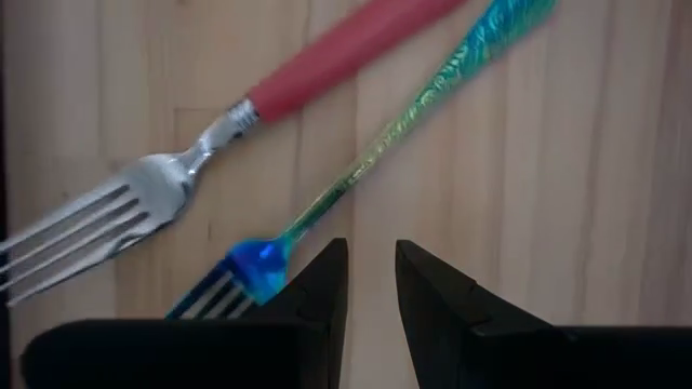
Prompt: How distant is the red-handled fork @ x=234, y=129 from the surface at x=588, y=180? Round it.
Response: 13cm

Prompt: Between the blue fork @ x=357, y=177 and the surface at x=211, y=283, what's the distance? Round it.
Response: 7cm

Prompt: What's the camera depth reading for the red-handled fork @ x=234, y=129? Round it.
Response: 12cm

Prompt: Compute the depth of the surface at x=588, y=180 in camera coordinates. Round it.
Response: 13cm

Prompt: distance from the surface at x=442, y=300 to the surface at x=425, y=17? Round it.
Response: 10cm

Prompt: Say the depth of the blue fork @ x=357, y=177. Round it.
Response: 13cm

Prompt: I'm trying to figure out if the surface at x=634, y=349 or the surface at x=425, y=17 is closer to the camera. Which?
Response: the surface at x=634, y=349

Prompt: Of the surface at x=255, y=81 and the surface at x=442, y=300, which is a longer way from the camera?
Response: the surface at x=255, y=81

